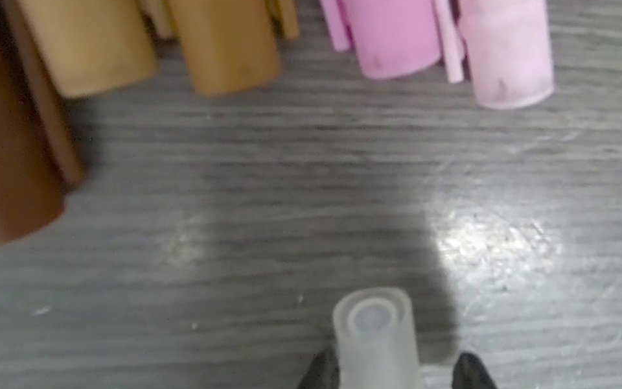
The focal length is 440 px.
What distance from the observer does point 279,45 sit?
2.88 inches

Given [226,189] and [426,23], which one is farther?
[226,189]

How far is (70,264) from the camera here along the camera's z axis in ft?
0.300

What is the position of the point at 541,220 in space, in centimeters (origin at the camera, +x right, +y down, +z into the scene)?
(5.0, 0.5, 8.7)

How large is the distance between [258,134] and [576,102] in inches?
2.40

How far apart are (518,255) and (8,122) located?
93 mm

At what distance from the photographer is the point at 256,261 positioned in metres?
0.091

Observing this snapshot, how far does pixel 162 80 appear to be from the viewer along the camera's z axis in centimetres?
7.7

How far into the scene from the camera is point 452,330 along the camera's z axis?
0.325ft

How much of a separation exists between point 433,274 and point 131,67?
0.219 feet

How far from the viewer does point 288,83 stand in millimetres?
76

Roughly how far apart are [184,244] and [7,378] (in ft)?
0.144

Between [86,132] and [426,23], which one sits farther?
[86,132]

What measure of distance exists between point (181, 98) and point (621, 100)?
8.3 cm

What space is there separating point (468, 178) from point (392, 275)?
25 millimetres

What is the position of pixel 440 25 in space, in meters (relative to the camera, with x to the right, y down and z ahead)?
(0.021, -0.025, 0.065)

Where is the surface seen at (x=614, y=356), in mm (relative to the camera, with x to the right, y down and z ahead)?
(77, 38, 103)

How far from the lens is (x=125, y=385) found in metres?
0.104

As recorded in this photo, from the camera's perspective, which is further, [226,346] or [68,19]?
[226,346]

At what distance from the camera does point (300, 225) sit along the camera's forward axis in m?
0.088

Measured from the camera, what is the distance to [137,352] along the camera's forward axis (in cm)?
10.0
